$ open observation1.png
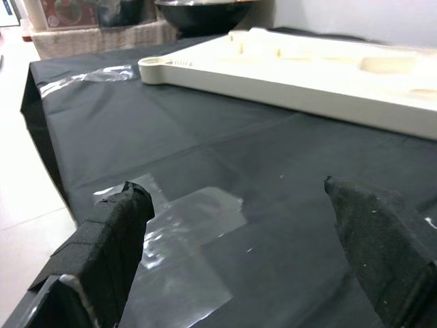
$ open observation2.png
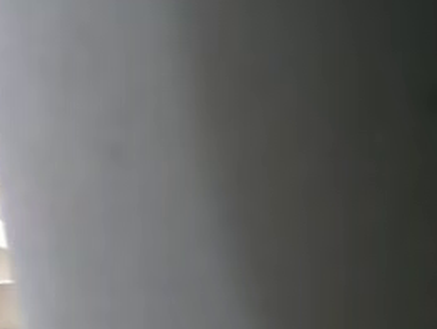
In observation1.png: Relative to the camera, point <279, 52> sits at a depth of 23.4 inches.
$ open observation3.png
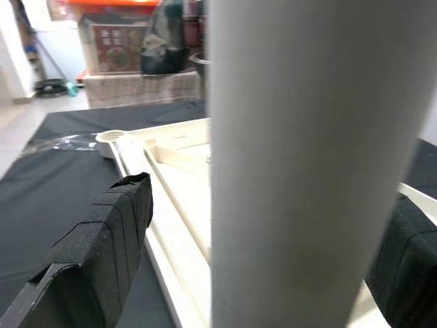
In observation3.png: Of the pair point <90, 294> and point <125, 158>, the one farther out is point <125, 158>.
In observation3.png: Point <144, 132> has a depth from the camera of 20.9 inches.
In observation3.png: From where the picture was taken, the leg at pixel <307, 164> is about 2.2 inches away.
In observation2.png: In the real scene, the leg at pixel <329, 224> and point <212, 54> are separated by 0.5 inches, point to point.
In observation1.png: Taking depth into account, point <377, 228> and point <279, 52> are 23.0 inches apart.
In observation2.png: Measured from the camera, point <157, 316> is 2.0 inches away.
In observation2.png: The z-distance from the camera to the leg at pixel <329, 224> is 1.8 inches.
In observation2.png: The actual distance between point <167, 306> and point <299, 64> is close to 0.8 inches.
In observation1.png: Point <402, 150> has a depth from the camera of 12.2 inches.
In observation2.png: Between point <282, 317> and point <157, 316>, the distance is 0.4 inches.
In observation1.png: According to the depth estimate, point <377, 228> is 2.9 inches from the camera.
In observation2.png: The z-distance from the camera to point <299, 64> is 1.7 inches.
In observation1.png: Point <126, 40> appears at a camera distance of 45.1 inches.
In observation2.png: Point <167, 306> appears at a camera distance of 2.0 inches.
